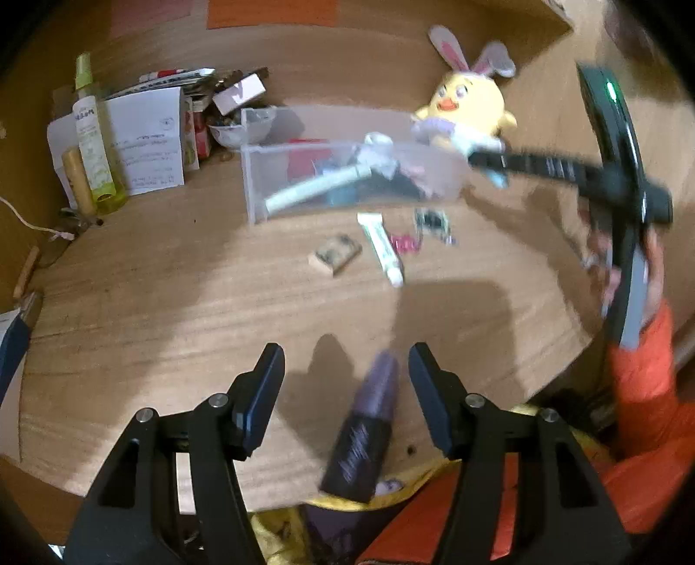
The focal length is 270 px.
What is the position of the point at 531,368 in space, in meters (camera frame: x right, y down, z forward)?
(0.146, 0.069, 0.167)

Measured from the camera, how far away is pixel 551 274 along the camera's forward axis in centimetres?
25.3

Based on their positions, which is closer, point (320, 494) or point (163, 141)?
point (320, 494)

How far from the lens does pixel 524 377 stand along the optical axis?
0.162 m

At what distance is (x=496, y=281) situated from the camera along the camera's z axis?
0.751 feet

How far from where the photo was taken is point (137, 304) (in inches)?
6.43

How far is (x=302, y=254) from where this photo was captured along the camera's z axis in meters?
0.221

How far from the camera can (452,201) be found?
1.032ft

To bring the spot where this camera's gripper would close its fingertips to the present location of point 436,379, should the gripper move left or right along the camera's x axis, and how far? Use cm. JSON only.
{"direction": "right", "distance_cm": 3.2}

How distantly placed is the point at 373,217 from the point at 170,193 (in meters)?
0.251

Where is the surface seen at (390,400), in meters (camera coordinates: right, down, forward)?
(0.024, 0.065, 0.136)

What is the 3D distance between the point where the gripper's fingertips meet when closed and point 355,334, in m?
0.046

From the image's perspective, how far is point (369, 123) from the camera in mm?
347

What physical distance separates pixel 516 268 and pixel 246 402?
28.0 cm

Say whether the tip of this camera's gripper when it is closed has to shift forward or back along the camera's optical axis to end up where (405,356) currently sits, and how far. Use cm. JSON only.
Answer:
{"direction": "forward", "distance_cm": 3.8}

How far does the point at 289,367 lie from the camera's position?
15.5cm

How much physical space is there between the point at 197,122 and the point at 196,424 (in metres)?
0.363

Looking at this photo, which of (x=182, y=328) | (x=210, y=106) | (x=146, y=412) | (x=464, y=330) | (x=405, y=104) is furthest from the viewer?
(x=405, y=104)

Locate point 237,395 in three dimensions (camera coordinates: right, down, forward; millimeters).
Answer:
(-37, 38, 78)

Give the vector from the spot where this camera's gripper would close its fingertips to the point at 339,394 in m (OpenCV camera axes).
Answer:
(-0.005, 0.032, 0.017)

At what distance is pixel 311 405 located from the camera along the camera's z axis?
0.140 m

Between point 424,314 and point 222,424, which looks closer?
point 222,424

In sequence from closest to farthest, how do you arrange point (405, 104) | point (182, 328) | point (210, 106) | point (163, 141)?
point (182, 328), point (163, 141), point (210, 106), point (405, 104)

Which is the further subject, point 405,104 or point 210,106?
point 405,104

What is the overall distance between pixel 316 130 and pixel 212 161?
159 mm

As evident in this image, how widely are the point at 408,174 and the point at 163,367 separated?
10.91 inches

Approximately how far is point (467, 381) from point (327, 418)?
0.095 meters
